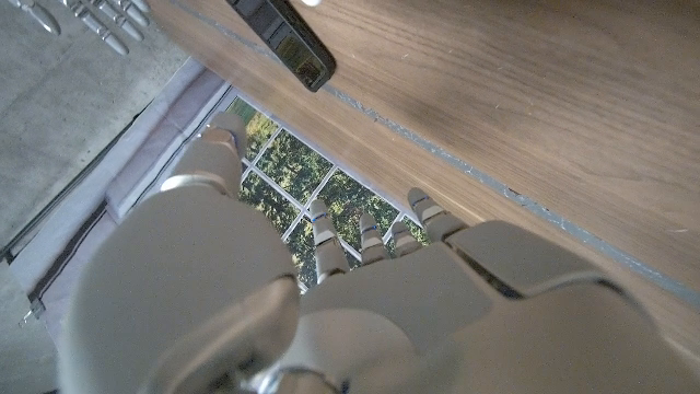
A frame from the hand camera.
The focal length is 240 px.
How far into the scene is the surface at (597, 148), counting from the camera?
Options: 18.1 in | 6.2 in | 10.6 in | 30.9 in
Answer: 6.2 in
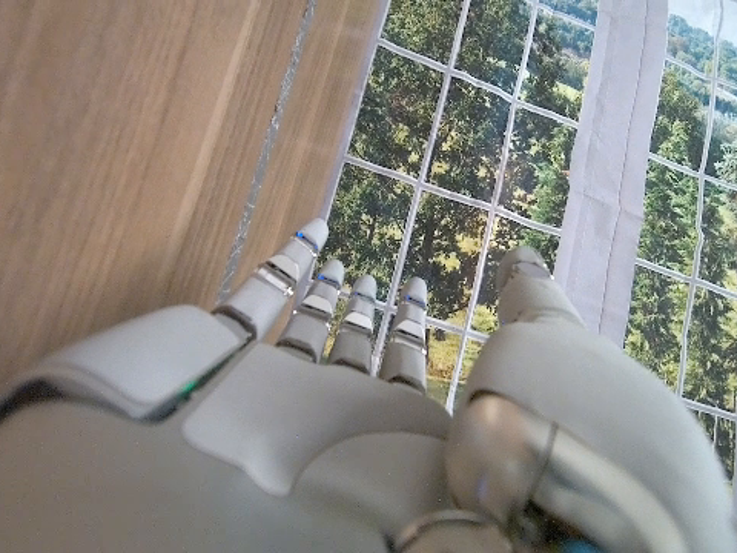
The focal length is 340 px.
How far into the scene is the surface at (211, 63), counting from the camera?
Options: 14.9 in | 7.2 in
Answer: 7.2 in
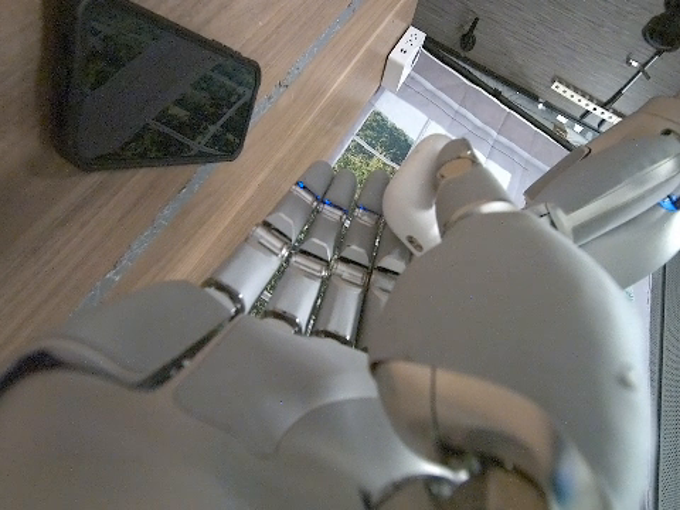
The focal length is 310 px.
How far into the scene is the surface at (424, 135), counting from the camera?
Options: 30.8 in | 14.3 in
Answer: 30.8 in
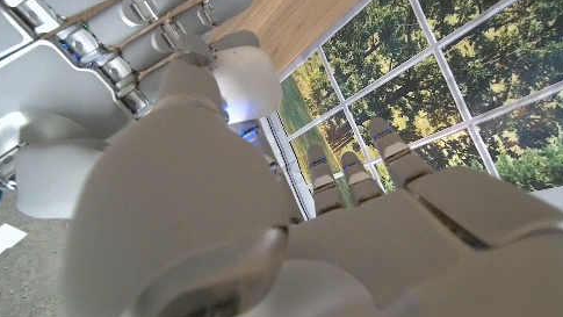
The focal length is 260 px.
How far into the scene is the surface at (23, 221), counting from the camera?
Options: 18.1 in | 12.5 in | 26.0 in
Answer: 26.0 in
